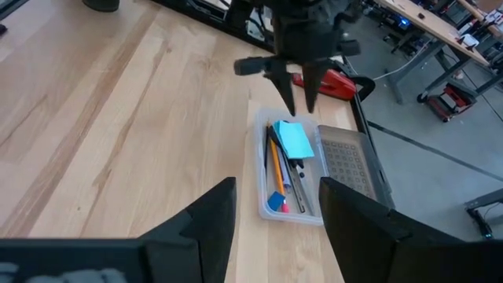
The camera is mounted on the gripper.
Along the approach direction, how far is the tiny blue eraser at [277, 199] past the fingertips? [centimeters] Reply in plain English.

Depth-wise, along the approach, the tiny blue eraser at [277, 199] lies in front of the fingers by 24.7 cm.

